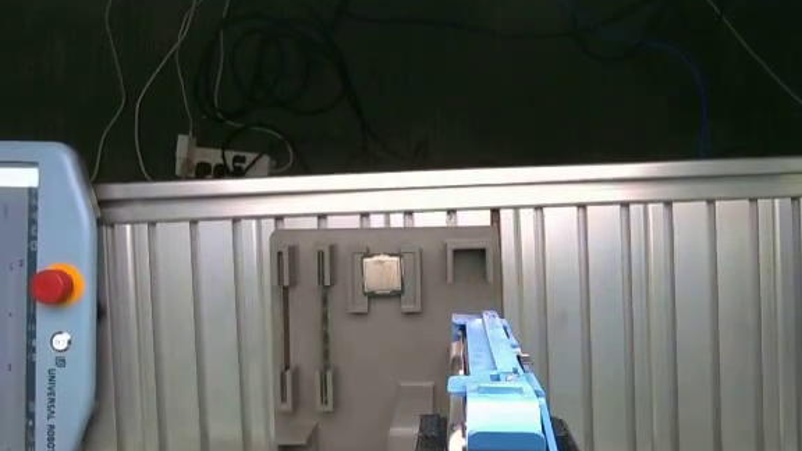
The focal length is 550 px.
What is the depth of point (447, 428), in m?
0.143
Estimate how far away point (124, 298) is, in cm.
50.9
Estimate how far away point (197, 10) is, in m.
1.349
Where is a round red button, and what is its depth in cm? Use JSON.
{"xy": [50, 284], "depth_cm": 45.5}
